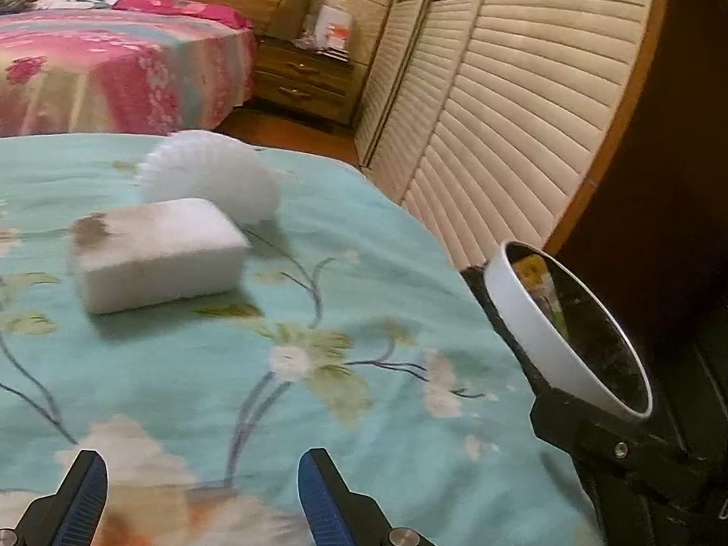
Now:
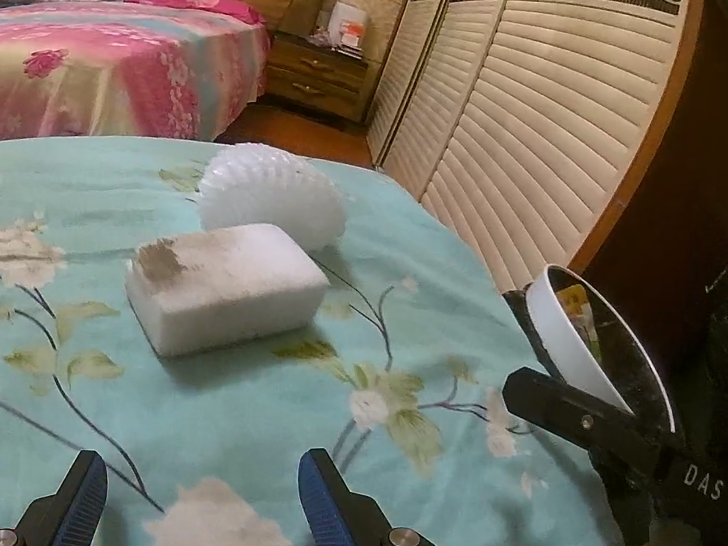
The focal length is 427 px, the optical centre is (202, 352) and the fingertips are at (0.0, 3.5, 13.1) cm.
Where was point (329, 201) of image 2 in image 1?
[261, 178]
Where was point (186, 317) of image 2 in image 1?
[107, 275]
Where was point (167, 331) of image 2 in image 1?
[92, 290]
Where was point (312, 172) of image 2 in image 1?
[243, 151]
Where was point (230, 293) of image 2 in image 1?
[148, 254]
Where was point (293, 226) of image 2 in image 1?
[227, 202]
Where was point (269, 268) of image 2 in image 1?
[189, 233]
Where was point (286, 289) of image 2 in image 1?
[202, 250]
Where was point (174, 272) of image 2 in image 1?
[100, 238]
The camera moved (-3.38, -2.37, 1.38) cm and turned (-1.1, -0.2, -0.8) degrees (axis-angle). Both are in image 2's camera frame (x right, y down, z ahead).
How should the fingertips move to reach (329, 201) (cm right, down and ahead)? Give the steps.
Match in image 1: (261, 178)
Lens distortion: too large to triangulate
Estimated depth ≈ 21.9 cm
Right of the camera ≈ 7.1 cm
Down from the camera ≈ -8.3 cm
Offset = (right, down, depth) - fingertips = (7.1, -8.3, 21.9) - (0.0, 3.5, 13.1) = (7.1, -11.8, 8.8) cm
Between the fingers? no
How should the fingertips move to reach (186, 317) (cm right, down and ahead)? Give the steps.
Match in image 1: (107, 275)
Lens distortion: small
Without the rotation = (107, 275) rotated by (1.1, 0.2, 0.8) degrees = (109, 265)
Parallax in x = 109 - 186 = -77 px
Pixels from centre = 109 - 202 = -93 px
Depth = (focal length · move right - pixels from centre · move ahead) / parallax = (427 · (-3.38) - (-93) · 1.38) / (-77) = (-1443.26 - (-128.34)) / (-77) = -1314.92 / (-77) = 17.1 cm
Right of the camera = (x - centre x) · depth / focal length = (186 - 202) · 17.1 / 427 = -0.6 cm
Down from the camera = (y - centre y) · depth / focal length = (317 - 352) · 17.1 / 427 = -1.4 cm
Offset = (right, down, depth) - fingertips = (-0.6, -1.4, 17.1) - (0.0, 3.5, 13.1) = (-0.6, -4.9, 4.0) cm
Between the fingers? no
